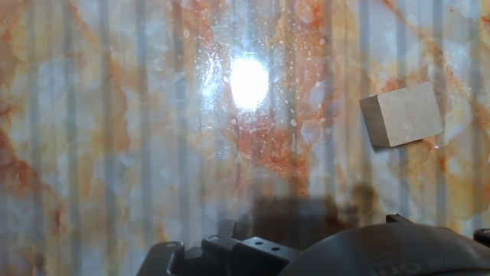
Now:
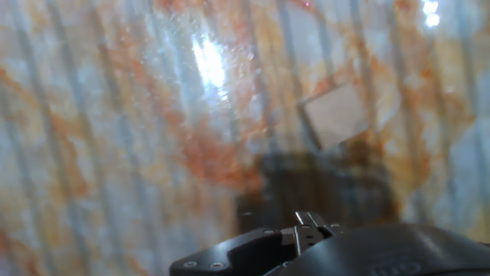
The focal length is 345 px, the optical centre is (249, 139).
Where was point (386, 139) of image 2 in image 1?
[449, 156]
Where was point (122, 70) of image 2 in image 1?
[191, 31]
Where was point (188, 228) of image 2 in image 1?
[223, 206]
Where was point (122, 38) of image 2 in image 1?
[198, 0]
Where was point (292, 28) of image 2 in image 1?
[371, 21]
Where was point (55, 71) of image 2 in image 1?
[125, 19]
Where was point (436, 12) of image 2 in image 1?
out of view
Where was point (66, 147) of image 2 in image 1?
[118, 97]
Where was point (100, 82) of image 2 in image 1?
[167, 39]
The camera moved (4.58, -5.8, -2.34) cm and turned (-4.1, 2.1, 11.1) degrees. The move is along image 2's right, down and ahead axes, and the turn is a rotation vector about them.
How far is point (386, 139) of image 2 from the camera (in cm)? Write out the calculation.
In image 1: (449, 156)
Lens distortion: small
Without the rotation = (449, 156) rotated by (4.1, -2.1, -11.1) degrees = (430, 94)
Disparity in y = 94 - 139 = -45 px
Pixels from centre = 94 - 139 = -45 px
Depth = (focal length · move down - pixels from centre · move ahead) / disparity = (345 · (-5.8) - (-45) · (-2.34)) / (-45) = (-2001 - 105.3) / (-45) = -2106.3 / (-45) = 46.8 cm
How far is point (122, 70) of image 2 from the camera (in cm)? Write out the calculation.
In image 1: (191, 31)
Lens distortion: small
Without the rotation = (191, 31) rotated by (4.1, -2.1, -11.1) degrees = (154, 17)
Disparity in y = 17 - 70 = -53 px
Pixels from centre = 17 - 139 = -122 px
Depth = (focal length · move down - pixels from centre · move ahead) / disparity = (345 · (-5.8) - (-122) · (-2.34)) / (-53) = (-2001 - 285.48) / (-53) = -2286.48 / (-53) = 43.1 cm
